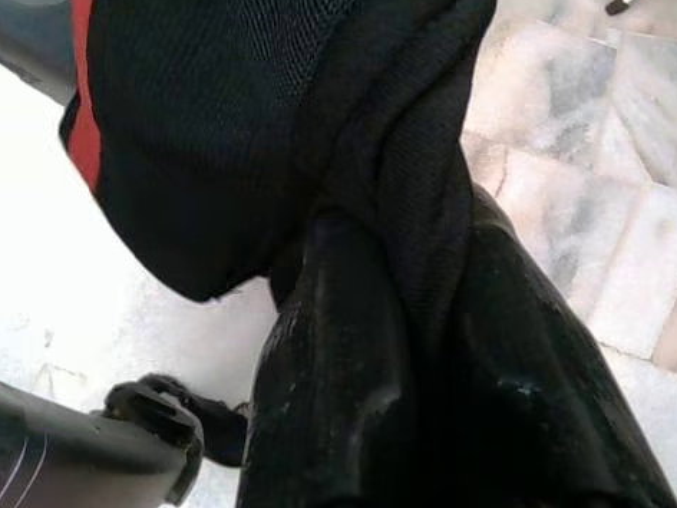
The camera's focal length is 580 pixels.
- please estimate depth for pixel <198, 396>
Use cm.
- 74.6 centimeters
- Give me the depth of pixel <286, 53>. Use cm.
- 7.4 centimeters
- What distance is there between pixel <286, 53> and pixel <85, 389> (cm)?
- 78.1 centimeters
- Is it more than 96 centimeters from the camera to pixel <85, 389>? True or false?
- False
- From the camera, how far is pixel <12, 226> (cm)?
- 82.4 centimeters
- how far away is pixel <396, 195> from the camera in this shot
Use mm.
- 65 millimeters
